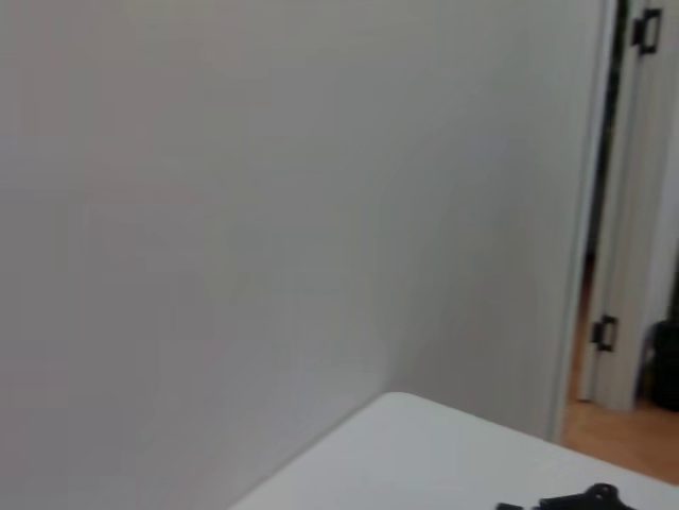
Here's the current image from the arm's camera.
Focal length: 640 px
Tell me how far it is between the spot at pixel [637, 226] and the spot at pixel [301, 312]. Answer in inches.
Around 67.7 in.
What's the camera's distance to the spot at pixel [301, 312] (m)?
Around 0.614 m.
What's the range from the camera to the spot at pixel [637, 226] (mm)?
Around 2024 mm.
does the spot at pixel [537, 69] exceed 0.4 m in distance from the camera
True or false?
True.
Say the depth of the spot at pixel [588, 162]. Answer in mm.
Around 1226 mm.
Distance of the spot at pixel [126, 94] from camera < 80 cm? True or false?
True.
